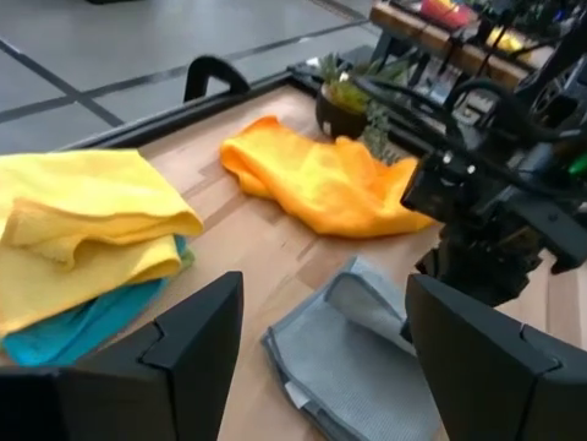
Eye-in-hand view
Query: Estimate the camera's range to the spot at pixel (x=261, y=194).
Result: 18.0 in
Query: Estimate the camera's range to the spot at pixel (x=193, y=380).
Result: 2.7 in
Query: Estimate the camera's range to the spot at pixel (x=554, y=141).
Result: 9.6 in
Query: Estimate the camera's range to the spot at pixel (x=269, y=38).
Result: 134.6 in
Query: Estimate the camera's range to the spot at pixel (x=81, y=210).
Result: 10.7 in
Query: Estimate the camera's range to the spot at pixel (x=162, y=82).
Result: 92.5 in
